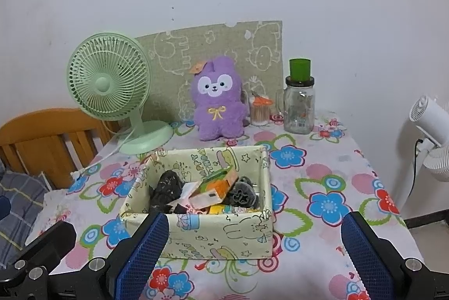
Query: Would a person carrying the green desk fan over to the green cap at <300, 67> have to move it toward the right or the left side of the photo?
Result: right
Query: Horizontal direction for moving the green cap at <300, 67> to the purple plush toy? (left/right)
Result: left
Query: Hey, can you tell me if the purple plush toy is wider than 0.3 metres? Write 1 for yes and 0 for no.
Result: 0
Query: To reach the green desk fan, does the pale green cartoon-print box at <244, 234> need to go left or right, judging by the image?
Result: left
